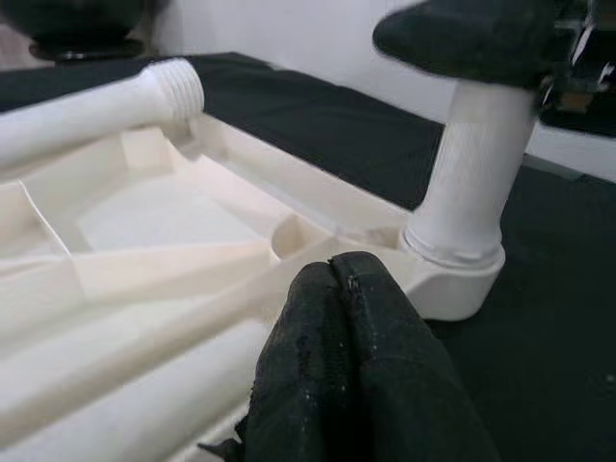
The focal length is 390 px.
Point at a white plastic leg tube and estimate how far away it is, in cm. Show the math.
Position in the image: (454, 228)
Edge pixels: (436, 161), (511, 186)
Size in the image = √((511 − 436)² + (186 − 161)²) = 79 px
Physical size ≈ 3.6 cm
Depth = focal length × physical size / size in the image = 390 × 3.6 / 79 = 17.8 cm
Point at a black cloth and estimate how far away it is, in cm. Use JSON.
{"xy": [533, 356], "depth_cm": 20.3}
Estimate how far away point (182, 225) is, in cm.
26.8
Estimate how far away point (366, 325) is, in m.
0.066
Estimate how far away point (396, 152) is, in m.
0.412
